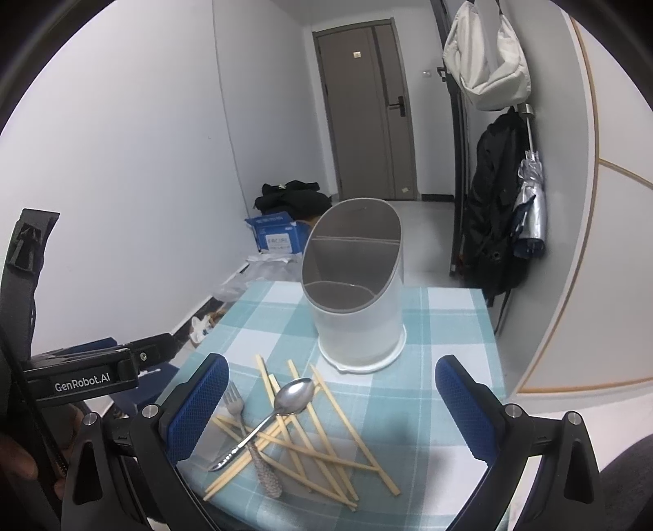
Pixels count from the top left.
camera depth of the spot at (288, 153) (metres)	1.752
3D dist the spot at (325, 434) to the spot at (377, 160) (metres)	2.550
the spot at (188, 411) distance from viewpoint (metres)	0.068
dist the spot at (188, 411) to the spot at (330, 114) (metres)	2.748
